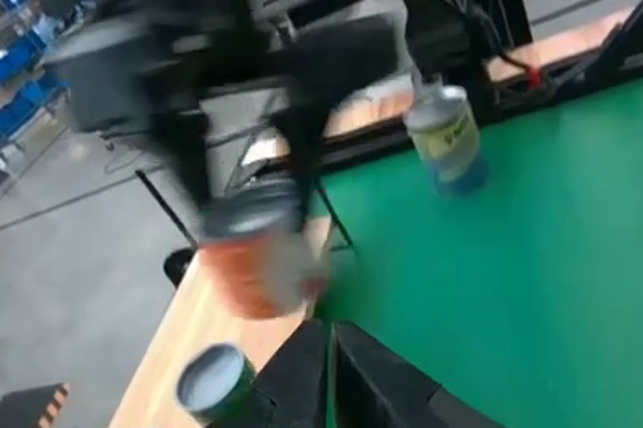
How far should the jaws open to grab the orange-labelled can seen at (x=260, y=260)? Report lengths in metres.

The orange-labelled can seen at (x=260, y=260): about 0.056 meters.

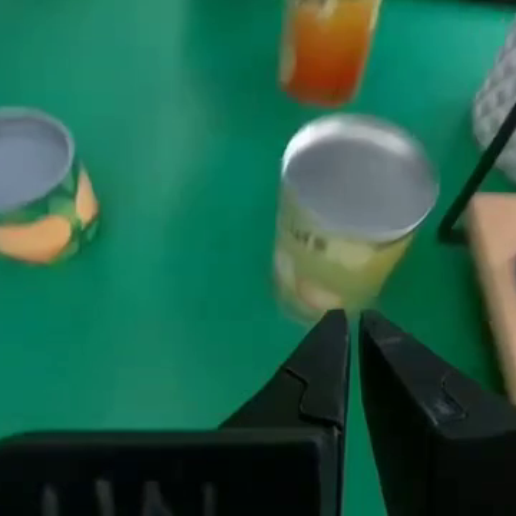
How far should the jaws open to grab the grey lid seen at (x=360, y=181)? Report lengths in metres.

The grey lid seen at (x=360, y=181): about 0.066 meters.

